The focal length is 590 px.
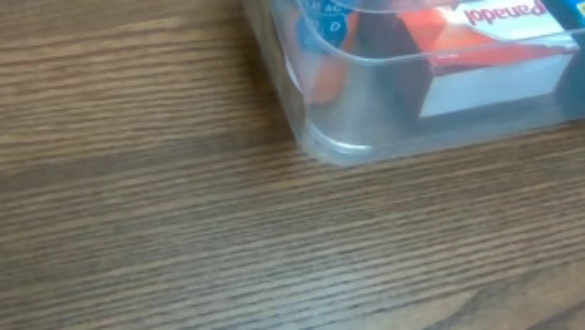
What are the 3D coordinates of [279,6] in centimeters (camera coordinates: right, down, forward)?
(-0.5, -5.5, 20.6)

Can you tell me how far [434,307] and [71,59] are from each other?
185 mm

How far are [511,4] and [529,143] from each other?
61 millimetres

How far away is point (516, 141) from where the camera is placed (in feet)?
0.868

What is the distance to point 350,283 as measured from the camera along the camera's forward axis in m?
0.215

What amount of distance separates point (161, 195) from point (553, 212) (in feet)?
0.519

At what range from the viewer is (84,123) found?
0.243 m

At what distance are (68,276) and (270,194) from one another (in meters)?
0.081

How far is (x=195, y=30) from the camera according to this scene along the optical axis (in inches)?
11.08

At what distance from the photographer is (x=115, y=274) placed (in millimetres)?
206

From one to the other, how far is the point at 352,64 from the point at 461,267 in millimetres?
90

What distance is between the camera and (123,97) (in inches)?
9.95

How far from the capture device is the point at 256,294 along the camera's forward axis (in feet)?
0.685

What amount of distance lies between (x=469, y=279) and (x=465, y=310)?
13mm

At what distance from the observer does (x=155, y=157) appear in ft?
0.777

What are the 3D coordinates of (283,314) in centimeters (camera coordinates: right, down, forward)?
(-0.3, 5.2, 20.5)

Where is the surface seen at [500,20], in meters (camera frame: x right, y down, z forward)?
(0.085, -0.059, 0.245)

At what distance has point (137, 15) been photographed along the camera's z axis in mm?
283

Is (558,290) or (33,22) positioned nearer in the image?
(558,290)

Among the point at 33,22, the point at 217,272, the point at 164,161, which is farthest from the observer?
the point at 33,22

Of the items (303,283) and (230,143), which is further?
(230,143)

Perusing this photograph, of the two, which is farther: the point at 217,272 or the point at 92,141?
the point at 92,141

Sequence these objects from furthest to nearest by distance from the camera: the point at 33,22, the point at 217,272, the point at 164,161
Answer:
the point at 33,22 > the point at 164,161 > the point at 217,272
